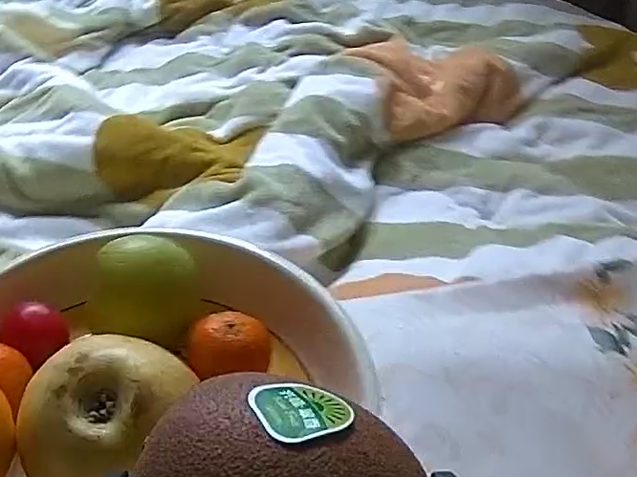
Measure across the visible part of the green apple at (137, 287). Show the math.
Physical size ~ 4.5 cm
Opposite edges: (97, 278), (203, 302)
Size in the image = sqrt((203 - 97)**2 + (302 - 278)**2) = 109 px
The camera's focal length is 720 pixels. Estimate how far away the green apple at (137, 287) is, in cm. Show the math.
Distance from the camera = focal length * physical size / size in the image = 720 * 4.5 / 109 = 29.7 cm
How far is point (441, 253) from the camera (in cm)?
62.6
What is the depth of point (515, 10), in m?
1.017
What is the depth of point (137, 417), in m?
0.222
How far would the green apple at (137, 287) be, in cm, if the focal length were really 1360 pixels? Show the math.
Distance from the camera = focal length * physical size / size in the image = 1360 * 4.5 / 109 = 56.1 cm
